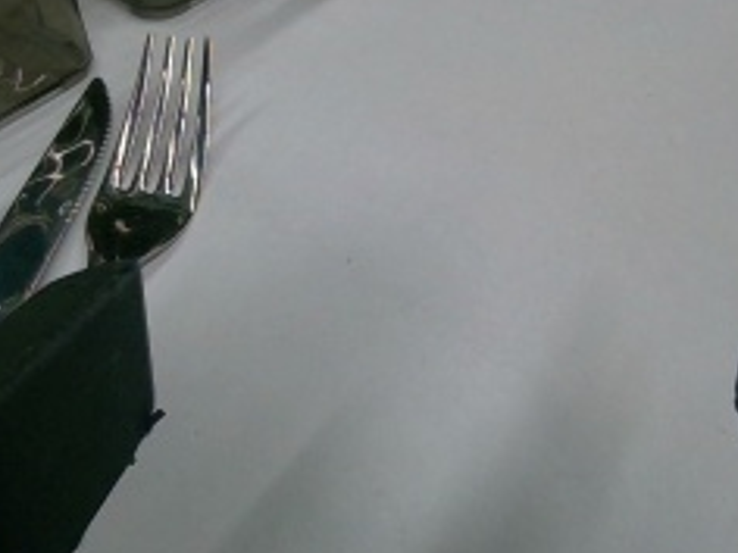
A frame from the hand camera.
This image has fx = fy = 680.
- So is the spot at pixel (426, 467) further from the camera than 0.3 m, would you say?
[a] No
[b] Yes
- [a]
- Kindly provide the distance between the knife @ (26, 239) and the metal fork @ (157, 139).
[a] 0.02 m
[b] 0.01 m
[c] 0.04 m
- [c]
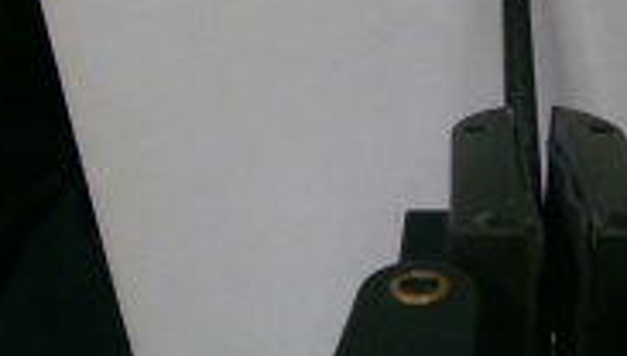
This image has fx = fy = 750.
- So is the spot at pixel (299, 77) further from the camera than 0.3 m, would you say?
[a] Yes
[b] No
- [b]
- Kindly provide the distance between the spot at pixel (238, 231) and the spot at pixel (244, 350).
[a] 0.01 m
[b] 0.02 m
- [b]
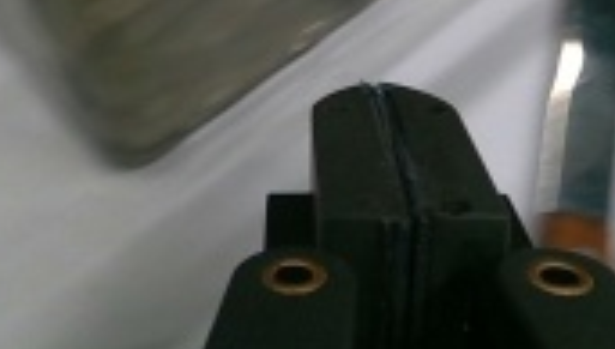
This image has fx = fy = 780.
- So is the spot at pixel (393, 37) further from the camera than 0.1 m, would you say?
[a] No
[b] Yes
- [b]
- Kindly provide the distance between the knife @ (595, 55) and the spot at pixel (102, 318).
[a] 0.37 m
[b] 0.20 m
[c] 0.11 m
- [c]
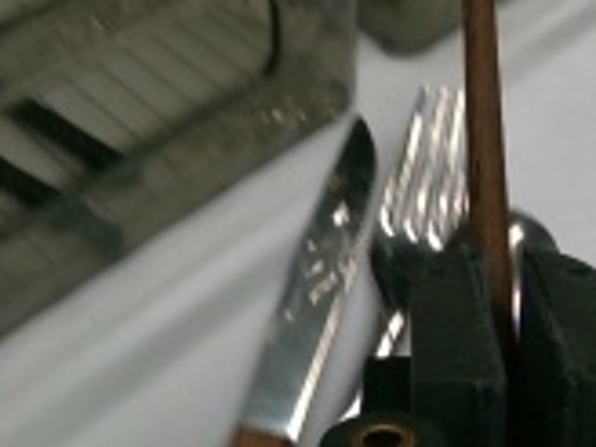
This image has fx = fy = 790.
- So is the knife @ (310, 307) further from the camera than 0.3 m, would you say?
[a] Yes
[b] No
- [b]
- Kindly provide the distance between the spot at pixel (350, 96) and the fork @ (430, 158).
[a] 0.01 m
[b] 0.03 m
- [b]
